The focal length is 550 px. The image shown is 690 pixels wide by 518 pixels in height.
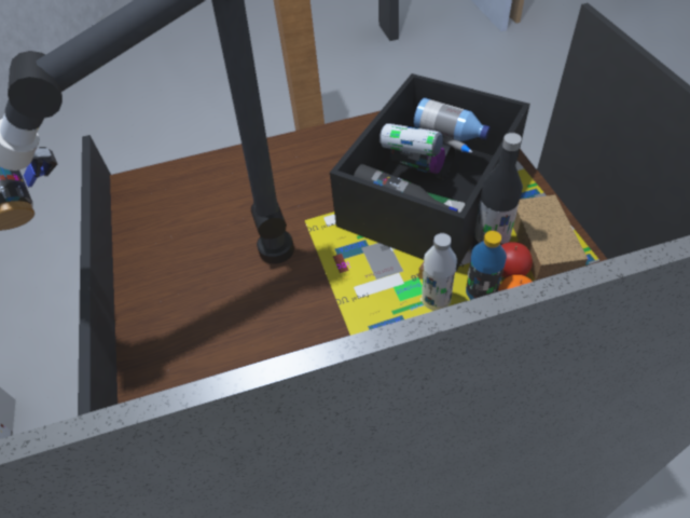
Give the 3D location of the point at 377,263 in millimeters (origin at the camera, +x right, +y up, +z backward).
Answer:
(73, -11, -1210)

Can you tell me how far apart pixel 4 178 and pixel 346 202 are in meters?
0.631

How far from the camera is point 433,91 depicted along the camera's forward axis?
135.2 cm

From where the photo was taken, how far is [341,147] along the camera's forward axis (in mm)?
1467

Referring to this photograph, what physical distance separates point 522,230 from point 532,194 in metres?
0.162

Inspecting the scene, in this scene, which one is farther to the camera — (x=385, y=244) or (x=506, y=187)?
(x=385, y=244)

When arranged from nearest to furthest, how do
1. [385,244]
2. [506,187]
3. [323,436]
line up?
[323,436] → [506,187] → [385,244]

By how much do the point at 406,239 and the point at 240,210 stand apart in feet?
1.393

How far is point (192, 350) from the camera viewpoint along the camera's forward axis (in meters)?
1.105

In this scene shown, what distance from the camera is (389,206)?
113.5cm

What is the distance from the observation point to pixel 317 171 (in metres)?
1.414

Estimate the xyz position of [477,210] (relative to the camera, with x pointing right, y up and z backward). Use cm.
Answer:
(27.5, 10.0, -114.2)

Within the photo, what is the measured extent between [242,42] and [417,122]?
0.556 meters

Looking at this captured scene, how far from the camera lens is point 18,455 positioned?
0.397 meters

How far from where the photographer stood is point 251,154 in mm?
1008

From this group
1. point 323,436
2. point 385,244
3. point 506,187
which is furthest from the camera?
point 385,244

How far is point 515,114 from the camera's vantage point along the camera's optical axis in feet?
4.207

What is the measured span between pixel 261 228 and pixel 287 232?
4.45 inches

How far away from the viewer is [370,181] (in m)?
1.129

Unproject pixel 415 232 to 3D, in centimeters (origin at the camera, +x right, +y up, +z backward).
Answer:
(14.8, 5.6, -115.3)

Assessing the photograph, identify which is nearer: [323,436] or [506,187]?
[323,436]

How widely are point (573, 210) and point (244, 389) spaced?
163.9 centimetres

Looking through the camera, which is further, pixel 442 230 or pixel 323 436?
pixel 442 230
